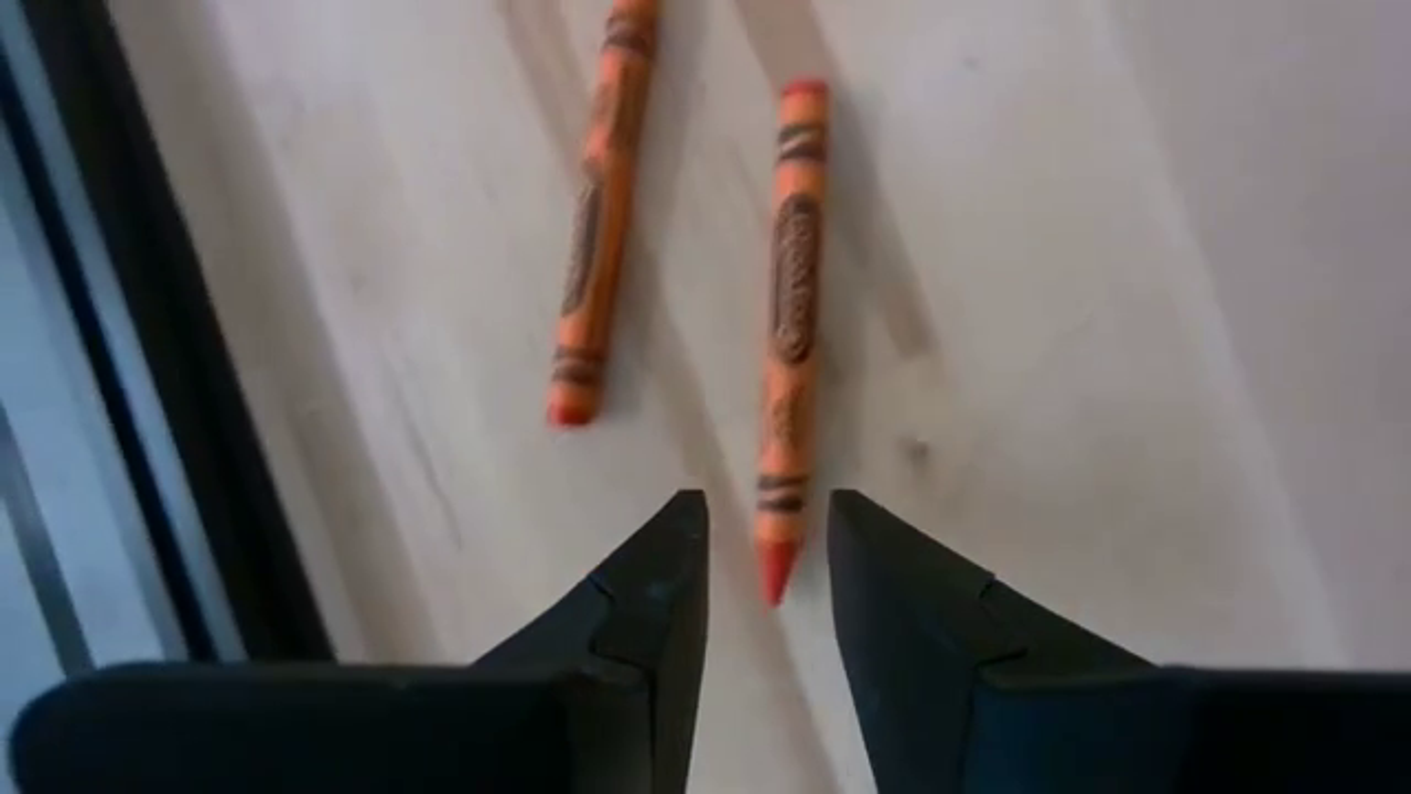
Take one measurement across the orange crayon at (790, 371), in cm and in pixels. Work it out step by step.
Actual span ~ 9.1 cm
Edge pixels: (777, 603), (808, 81)
Apparent span = sqrt((808 - 777)**2 + (603 - 81)**2) = 523 px
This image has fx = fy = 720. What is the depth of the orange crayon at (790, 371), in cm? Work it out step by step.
Depth = focal length * actual span / apparent span = 720 * 9.1 / 523 = 12.5 cm
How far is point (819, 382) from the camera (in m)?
0.13
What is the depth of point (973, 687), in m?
0.06
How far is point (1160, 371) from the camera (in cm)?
11.9
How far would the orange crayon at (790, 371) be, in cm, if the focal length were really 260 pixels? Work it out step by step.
Depth = focal length * actual span / apparent span = 260 * 9.1 / 523 = 4.5 cm
